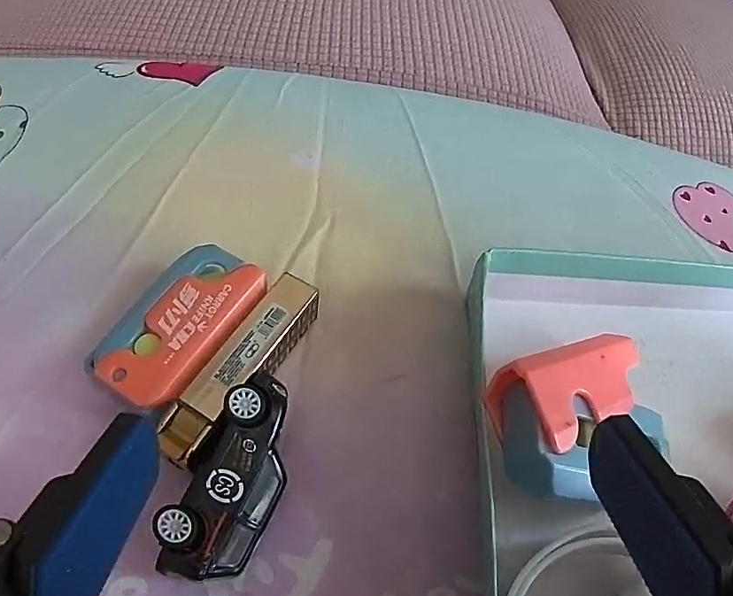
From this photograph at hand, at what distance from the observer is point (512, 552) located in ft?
0.55

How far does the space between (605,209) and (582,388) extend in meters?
0.14

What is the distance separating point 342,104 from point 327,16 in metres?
0.12

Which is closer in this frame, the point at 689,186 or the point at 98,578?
the point at 98,578

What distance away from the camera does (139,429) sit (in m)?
0.10

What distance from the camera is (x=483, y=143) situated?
28.3 cm

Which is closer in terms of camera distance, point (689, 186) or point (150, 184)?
point (150, 184)

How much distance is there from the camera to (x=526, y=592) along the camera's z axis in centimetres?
14.5

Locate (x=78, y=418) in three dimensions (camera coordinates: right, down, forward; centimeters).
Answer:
(-10.7, 4.6, 17.9)

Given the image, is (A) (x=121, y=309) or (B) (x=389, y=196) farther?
(B) (x=389, y=196)

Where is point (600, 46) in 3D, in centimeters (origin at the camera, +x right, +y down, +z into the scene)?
(22.3, -23.6, 44.3)

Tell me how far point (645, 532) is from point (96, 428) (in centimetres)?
17.7

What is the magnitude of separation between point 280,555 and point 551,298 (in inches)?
5.73

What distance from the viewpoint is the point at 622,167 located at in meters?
0.29

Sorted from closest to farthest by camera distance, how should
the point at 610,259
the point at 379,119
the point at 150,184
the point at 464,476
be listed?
the point at 464,476, the point at 610,259, the point at 150,184, the point at 379,119

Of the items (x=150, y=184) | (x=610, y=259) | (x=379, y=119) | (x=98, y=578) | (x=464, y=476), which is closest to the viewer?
(x=98, y=578)

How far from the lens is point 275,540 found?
167mm

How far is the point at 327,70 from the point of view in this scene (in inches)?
13.18

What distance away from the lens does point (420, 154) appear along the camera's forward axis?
0.27 metres

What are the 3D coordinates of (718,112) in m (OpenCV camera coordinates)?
(0.302, -0.155, 0.375)

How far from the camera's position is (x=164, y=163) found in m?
0.25

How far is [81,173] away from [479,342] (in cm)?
20.5

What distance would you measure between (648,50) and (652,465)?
1.524ft
